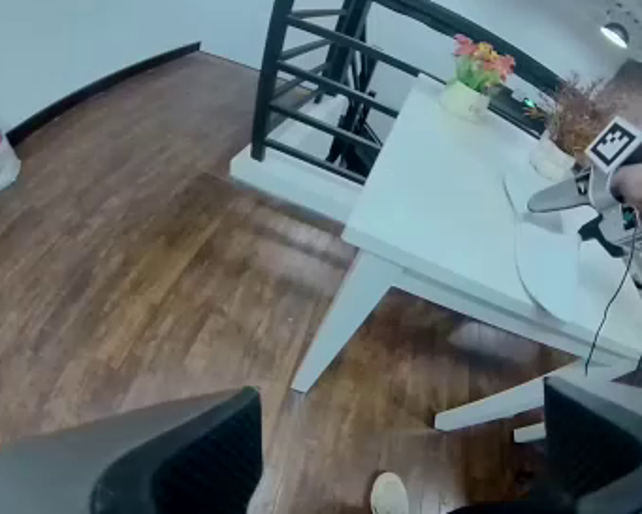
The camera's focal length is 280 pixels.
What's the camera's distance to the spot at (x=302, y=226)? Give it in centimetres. 131.0 cm.
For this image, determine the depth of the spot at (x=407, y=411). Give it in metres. 0.920 m.
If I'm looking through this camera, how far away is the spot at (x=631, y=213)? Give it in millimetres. 202 mm.
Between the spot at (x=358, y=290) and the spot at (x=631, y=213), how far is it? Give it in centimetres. 37.4 cm.
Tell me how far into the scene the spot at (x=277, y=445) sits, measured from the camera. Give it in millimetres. 790 mm.
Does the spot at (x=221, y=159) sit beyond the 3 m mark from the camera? No.
